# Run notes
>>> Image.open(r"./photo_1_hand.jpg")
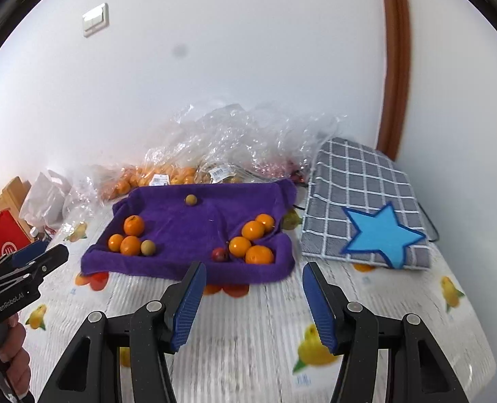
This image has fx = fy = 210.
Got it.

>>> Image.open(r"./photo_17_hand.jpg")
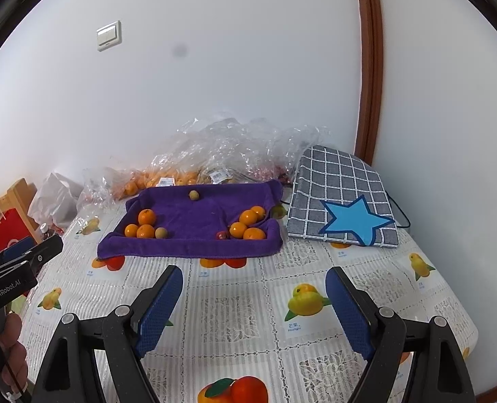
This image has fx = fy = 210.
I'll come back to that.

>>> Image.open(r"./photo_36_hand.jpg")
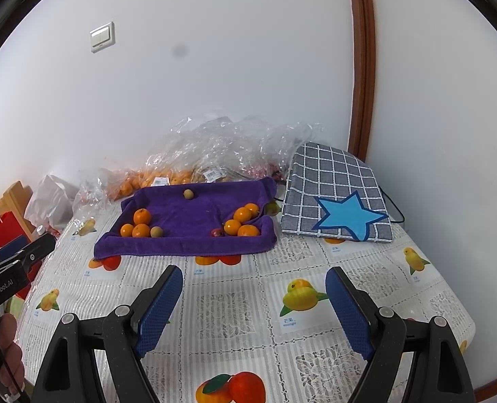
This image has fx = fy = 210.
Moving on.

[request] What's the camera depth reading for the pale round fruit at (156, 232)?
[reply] roughly 39.4 centimeters
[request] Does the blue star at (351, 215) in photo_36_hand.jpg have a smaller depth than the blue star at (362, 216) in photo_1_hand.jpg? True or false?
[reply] false
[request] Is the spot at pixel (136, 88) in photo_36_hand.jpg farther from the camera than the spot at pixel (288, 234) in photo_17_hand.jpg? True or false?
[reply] true
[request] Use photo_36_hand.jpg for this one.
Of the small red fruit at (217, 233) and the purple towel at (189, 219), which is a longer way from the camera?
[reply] the purple towel
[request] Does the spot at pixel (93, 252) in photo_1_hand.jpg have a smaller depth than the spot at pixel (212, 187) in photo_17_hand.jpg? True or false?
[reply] true
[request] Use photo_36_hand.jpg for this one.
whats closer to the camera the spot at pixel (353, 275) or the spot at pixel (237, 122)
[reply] the spot at pixel (353, 275)
